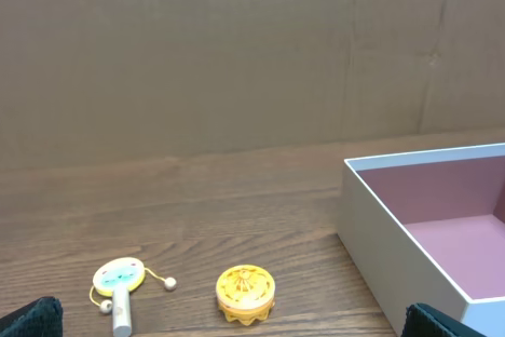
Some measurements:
1. What's the round yellow toy @ x=245, y=287's width?
[a] 81 mm [b] 28 mm [c] 48 mm
c
